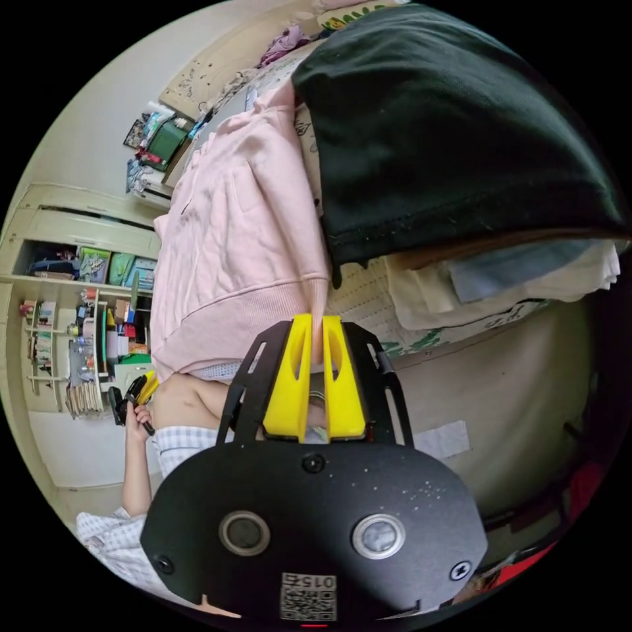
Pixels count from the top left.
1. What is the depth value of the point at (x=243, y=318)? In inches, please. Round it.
9 inches
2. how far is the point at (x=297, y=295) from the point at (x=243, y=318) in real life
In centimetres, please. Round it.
8 centimetres
